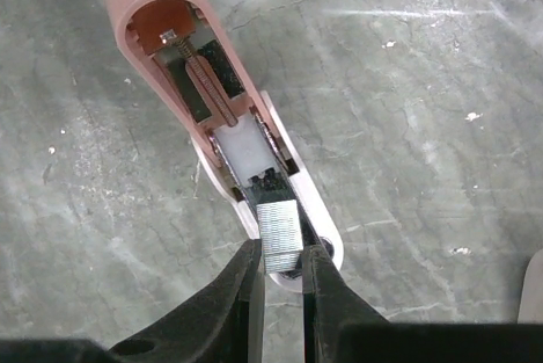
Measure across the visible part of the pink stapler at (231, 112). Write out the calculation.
Real span ~ 2.6 cm
Edge pixels: (189, 138), (265, 92)
Span in pixels = sqrt((265 - 189)**2 + (138 - 92)**2) = 89 px
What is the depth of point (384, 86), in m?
0.174
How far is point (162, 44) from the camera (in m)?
0.120
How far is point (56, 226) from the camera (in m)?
0.176
